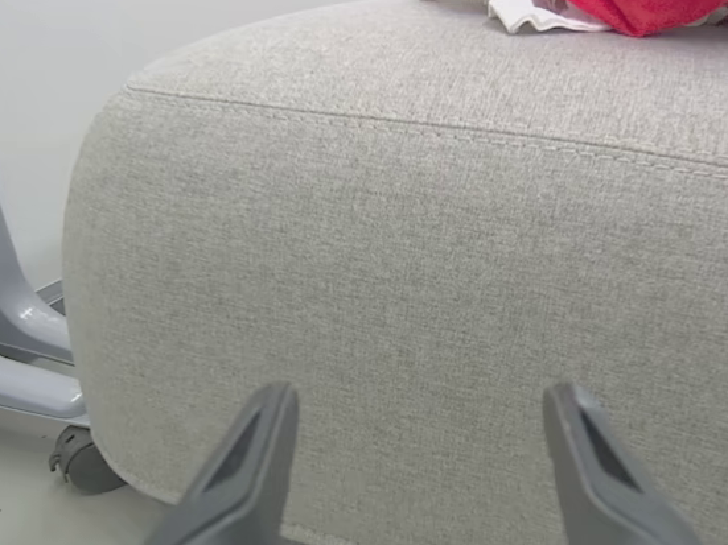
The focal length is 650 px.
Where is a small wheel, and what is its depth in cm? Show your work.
Pixel: (78, 461)
Edge pixels: (58, 435), (100, 493)
Span in pixels = sqrt((100 - 58)^2 + (493 - 435)^2) = 72 px
Physical span: about 5.6 cm
Depth = focal length * physical span / span in pixels = 650 * 5.6 / 72 = 50.6 cm
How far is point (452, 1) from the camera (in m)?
0.356
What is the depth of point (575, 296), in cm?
23.8
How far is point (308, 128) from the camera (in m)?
0.261
